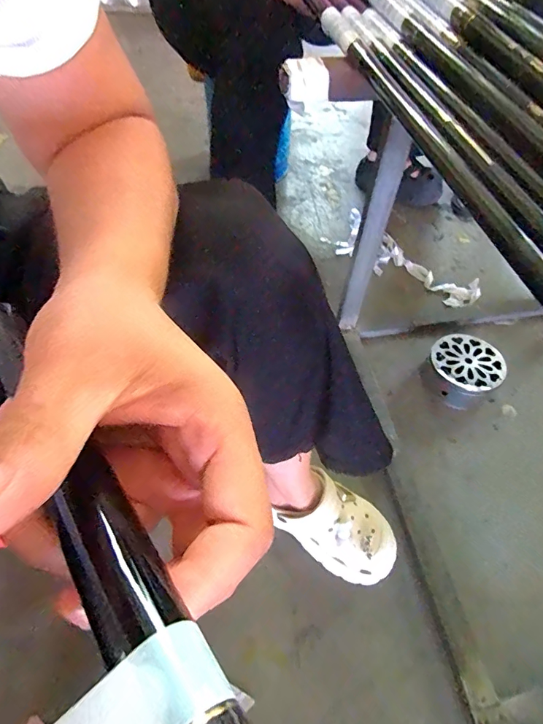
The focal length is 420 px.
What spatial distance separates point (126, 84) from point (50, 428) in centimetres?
26.7

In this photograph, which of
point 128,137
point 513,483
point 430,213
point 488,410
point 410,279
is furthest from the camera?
point 430,213

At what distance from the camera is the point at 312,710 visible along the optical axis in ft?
1.71

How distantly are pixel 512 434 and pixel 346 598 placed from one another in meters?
0.42

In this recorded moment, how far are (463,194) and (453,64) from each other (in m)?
0.17

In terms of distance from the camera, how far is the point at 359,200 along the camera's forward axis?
1.15 metres

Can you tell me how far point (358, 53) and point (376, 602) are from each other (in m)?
0.67

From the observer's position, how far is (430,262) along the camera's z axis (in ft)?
3.37

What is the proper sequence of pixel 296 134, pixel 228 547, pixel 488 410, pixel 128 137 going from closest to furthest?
pixel 228 547, pixel 128 137, pixel 488 410, pixel 296 134

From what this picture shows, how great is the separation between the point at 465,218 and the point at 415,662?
990mm

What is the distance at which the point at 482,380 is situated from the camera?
0.74m

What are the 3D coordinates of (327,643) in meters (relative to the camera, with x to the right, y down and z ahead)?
(0.077, 0.389, 0.563)

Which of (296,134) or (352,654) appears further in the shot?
(296,134)

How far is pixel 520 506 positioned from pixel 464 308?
1.406 feet

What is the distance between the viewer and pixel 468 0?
0.37 meters

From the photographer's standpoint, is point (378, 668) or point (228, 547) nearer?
point (228, 547)

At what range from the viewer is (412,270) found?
3.185ft

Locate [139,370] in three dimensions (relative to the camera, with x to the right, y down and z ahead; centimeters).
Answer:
(-4.0, 0.3, 13.0)

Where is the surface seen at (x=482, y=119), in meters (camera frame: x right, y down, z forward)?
(0.159, -0.183, 0.313)

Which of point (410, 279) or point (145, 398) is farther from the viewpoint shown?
point (410, 279)

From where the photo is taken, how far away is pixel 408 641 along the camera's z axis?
1.861 ft

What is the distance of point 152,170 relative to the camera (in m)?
0.26

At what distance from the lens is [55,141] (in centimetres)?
28.0
